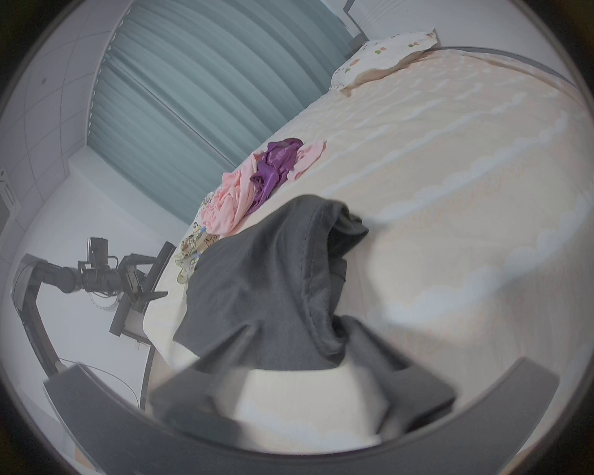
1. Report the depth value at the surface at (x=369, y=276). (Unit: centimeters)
10.4 cm
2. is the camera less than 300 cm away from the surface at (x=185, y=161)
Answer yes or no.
Yes
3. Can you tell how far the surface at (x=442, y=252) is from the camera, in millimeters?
77 mm
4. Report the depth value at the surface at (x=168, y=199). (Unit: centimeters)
210.8 cm
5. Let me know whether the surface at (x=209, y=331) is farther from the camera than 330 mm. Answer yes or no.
No
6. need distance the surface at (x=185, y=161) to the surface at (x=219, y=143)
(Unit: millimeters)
560 mm
